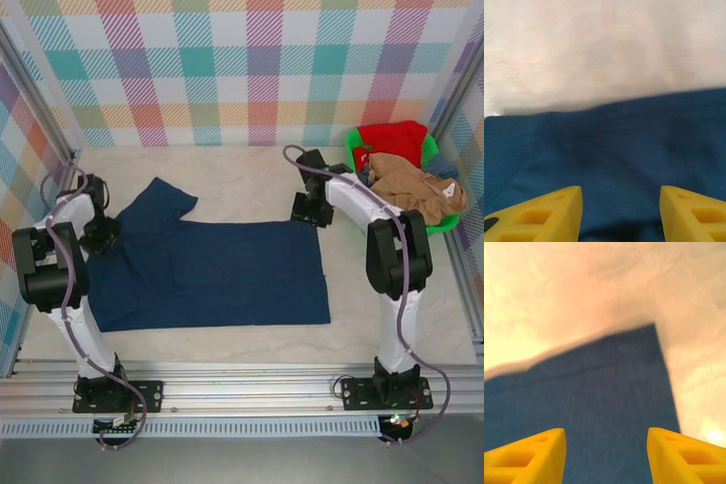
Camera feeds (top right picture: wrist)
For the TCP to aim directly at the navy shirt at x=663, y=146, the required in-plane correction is 2.3 centimeters right and 1.4 centimeters up.
